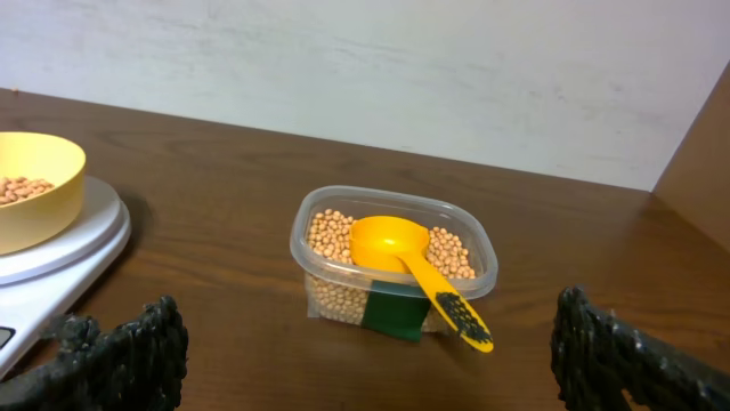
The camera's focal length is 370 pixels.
| sideways alignment to the yellow scoop seen at (389, 240) | 2 centimeters to the right |
| the scale seen at (49, 272) along-axis offset from the gripper tips | 15 centimeters |
| TCP approach offset of the yellow scoop seen at (389, 240) | 20 centimeters |
| gripper lateral delta to the scale seen at (49, 272) | 23 centimeters to the left |
